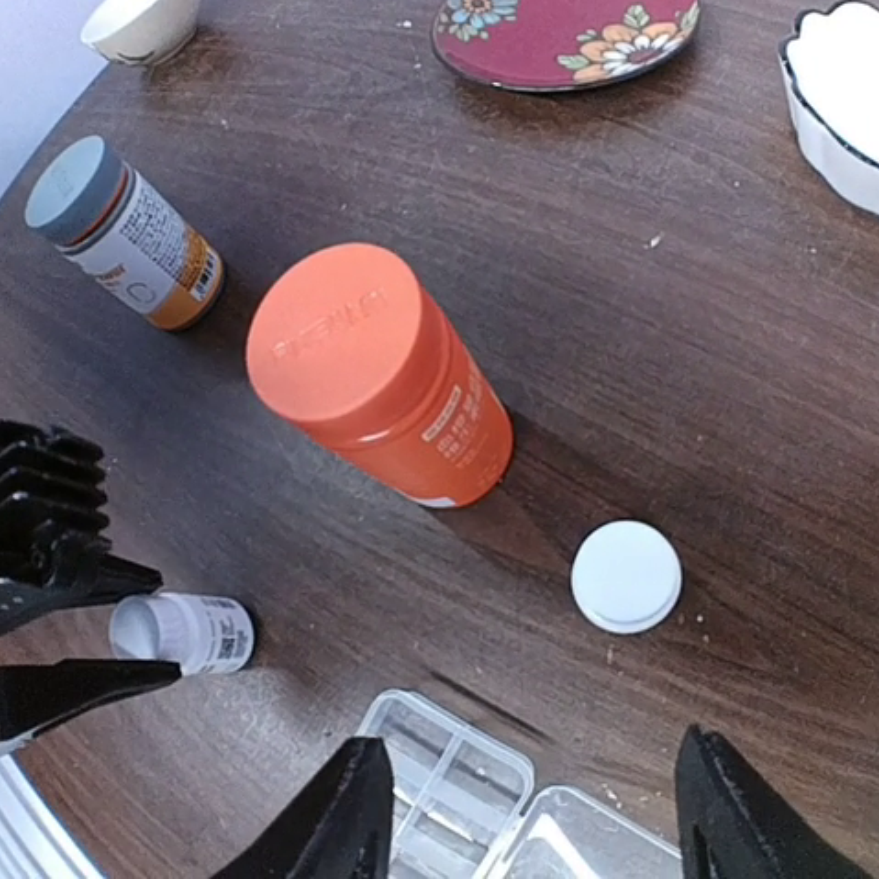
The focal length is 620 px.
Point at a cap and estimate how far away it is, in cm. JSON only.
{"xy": [626, 571], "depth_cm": 16.6}
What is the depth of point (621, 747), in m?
0.204
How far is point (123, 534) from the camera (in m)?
0.271
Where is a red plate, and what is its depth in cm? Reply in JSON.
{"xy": [533, 44], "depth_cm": 31.4}
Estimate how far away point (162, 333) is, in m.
0.307
